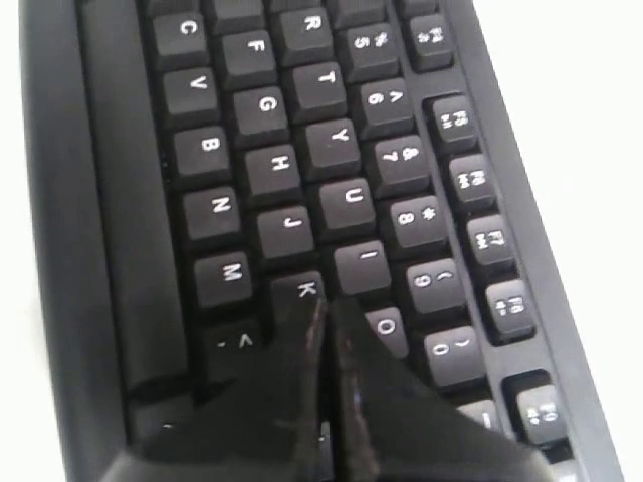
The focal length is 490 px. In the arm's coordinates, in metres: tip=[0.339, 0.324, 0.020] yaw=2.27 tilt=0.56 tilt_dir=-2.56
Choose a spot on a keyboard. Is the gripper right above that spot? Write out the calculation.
Keyboard: pixel (255, 158)
Spot straight below the gripper: (321, 356)
Gap right in the image ≈ -0.020 m
Gap up in the image ≈ 0.055 m
Image right, in the arm's axes = (cos(yaw), sin(yaw)) = (cos(2.27), sin(2.27)) = (-0.644, 0.765)
Image up, in the arm's axes = (-sin(yaw), cos(yaw)) = (-0.765, -0.644)
Move = gap right × image right + gap up × image up = -0.020 × (-0.644, 0.765) + 0.055 × (-0.765, -0.644) = (-0.029, -0.051) m
New position = tip + move = (0.339, 0.324) + (-0.029, -0.051) = (0.310, 0.273) m
Length of the move = √((-0.029)² + (-0.051)²) = 0.059 m
Lined up (within 0.02 m)? 0.059 ≥ 0.02, so no
